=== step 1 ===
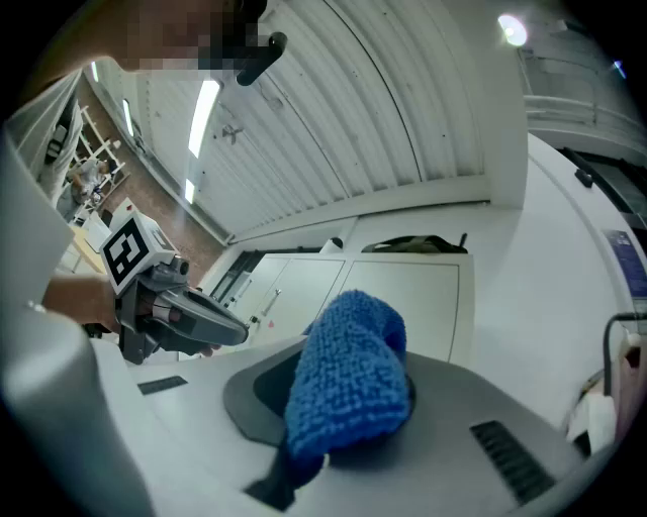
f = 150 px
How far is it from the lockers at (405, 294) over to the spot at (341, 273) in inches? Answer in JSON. {"estimate_in": 7.4}
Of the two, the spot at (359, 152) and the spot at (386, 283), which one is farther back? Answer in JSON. {"estimate": "spot at (359, 152)"}
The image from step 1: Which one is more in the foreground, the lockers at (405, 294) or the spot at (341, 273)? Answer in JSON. {"estimate": "lockers at (405, 294)"}
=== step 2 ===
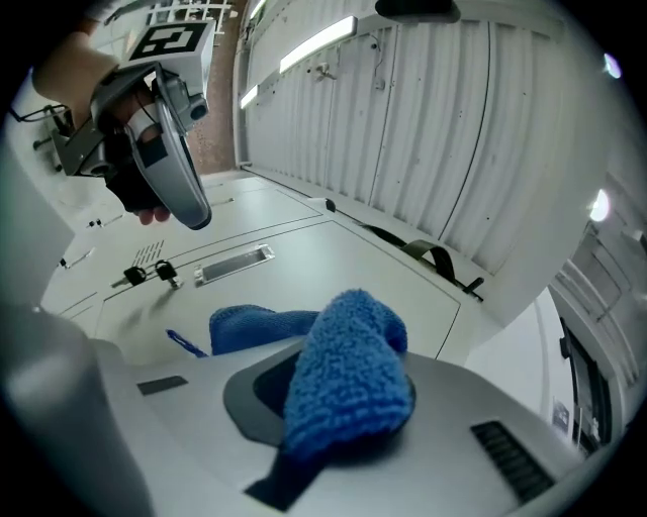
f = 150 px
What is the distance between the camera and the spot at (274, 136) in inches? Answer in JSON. {"estimate_in": 97.4}
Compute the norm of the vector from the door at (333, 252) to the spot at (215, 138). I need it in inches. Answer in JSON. {"estimate_in": 218.2}
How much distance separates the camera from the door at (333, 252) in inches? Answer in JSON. {"estimate_in": 8.5}
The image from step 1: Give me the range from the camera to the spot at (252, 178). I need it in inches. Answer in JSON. {"estimate_in": 79.0}
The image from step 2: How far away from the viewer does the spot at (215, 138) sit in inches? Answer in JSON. {"estimate_in": 125.3}
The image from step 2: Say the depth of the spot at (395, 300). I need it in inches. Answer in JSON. {"estimate_in": 6.2}
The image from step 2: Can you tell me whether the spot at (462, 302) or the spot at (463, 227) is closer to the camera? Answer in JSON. {"estimate": "spot at (462, 302)"}
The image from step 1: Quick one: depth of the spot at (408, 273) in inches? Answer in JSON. {"estimate_in": 12.3}
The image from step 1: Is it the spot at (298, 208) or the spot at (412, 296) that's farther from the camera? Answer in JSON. {"estimate": "spot at (298, 208)"}
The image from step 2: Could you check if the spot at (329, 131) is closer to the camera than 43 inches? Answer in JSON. {"estimate": false}
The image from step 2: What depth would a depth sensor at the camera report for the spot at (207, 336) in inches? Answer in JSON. {"estimate_in": 4.1}
